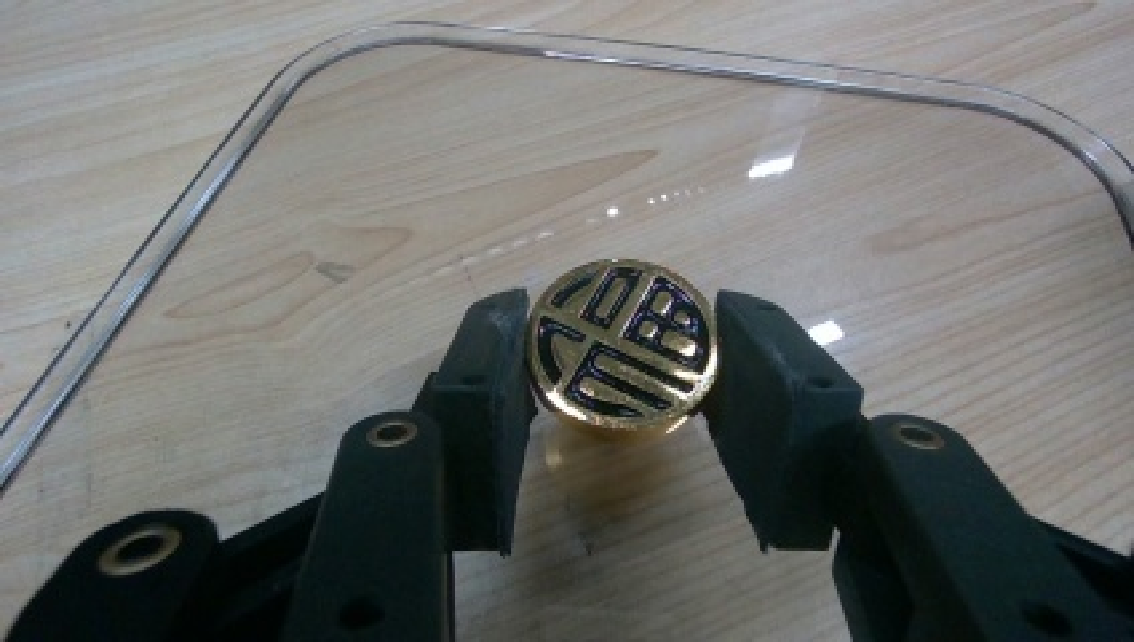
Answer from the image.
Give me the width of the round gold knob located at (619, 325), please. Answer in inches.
My estimate is 1.1 in.

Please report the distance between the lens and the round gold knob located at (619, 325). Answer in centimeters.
About 8.8 cm.

